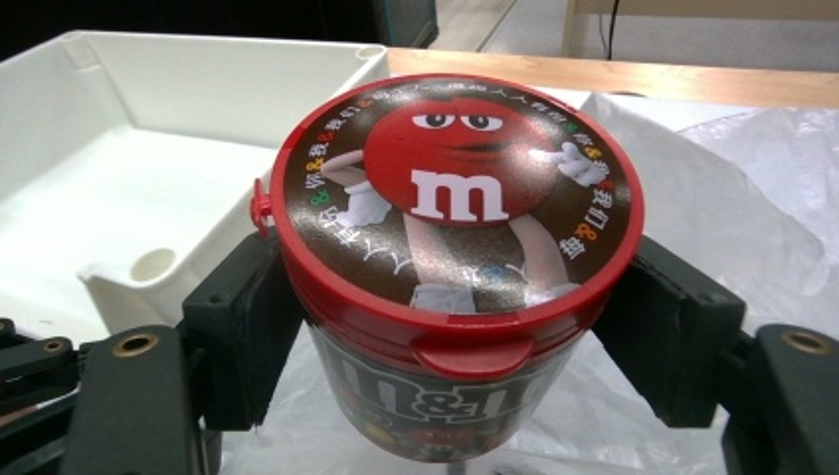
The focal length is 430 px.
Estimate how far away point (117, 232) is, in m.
0.293
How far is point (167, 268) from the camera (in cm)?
15.0
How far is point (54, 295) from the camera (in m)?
0.259
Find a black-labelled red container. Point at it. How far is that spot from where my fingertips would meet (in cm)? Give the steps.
Where the fingertips would meet: pixel (452, 262), depth ~ 11.2 cm
Black-labelled red container: pixel (452, 202), depth ~ 7.3 cm
Forward = object depth - fingertip depth = 7.3 - 11.2 = -3.9 cm
Right of the fingertips ~ -0.3 cm
Down from the fingertips ~ -1.2 cm
Distance = sqrt(forward**2 + right**2 + down**2) = sqrt((-3.9)**2 + (-0.3)**2 + (-1.2)**2) = 4.1 cm
